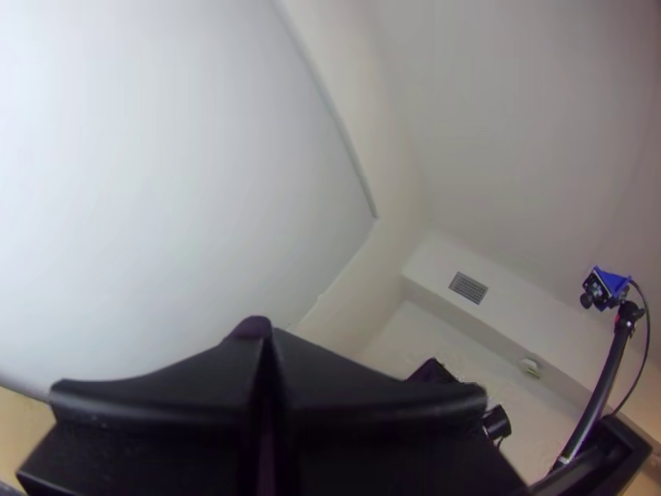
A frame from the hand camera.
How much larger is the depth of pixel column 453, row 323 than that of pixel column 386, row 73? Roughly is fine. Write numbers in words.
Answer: Ninety-five centimetres
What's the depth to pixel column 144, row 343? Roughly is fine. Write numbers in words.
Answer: Seventy-nine centimetres
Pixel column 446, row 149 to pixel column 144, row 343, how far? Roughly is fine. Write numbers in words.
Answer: One hundred thirty-eight centimetres
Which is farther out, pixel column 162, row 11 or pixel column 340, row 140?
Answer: Pixel column 340, row 140
